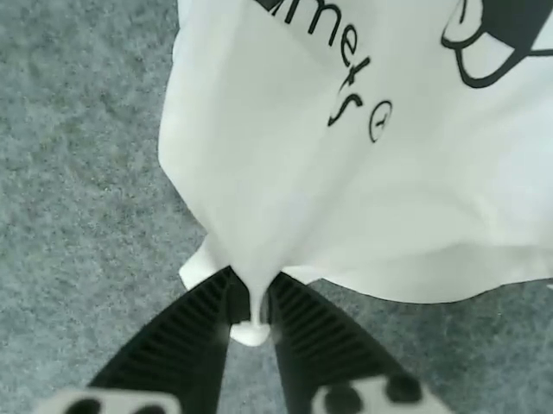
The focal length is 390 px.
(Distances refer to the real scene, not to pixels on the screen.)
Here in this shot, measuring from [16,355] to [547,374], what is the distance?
0.995 ft

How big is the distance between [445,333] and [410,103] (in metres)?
0.131

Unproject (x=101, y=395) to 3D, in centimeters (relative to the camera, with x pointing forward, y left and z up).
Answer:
(7.1, 3.2, -3.4)

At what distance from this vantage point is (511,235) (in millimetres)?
172

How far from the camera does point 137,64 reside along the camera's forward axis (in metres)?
0.154

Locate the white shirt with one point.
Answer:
(346,172)

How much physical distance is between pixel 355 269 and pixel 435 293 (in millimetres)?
42

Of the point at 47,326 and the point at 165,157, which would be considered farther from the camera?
the point at 47,326

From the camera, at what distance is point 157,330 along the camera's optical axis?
0.311 feet

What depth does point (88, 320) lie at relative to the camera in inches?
8.02

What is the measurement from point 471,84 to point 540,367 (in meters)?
0.178

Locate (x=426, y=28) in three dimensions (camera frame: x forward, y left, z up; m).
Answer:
(0.145, -0.056, 0.067)

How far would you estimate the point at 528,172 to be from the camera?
16.0 centimetres

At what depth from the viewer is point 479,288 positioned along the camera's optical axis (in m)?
0.187

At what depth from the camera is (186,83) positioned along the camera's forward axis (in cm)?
15.0

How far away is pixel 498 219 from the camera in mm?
170

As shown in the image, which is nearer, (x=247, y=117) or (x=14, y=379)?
(x=247, y=117)

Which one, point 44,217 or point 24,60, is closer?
point 24,60
